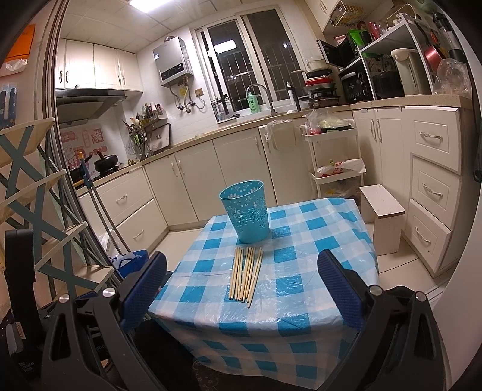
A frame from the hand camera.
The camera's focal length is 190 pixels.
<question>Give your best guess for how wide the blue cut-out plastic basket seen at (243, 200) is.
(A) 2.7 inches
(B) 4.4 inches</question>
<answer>(B)</answer>
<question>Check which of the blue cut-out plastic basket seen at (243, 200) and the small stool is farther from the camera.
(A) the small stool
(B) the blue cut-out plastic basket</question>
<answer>(A)</answer>
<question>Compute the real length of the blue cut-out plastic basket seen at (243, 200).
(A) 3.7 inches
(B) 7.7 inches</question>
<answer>(B)</answer>
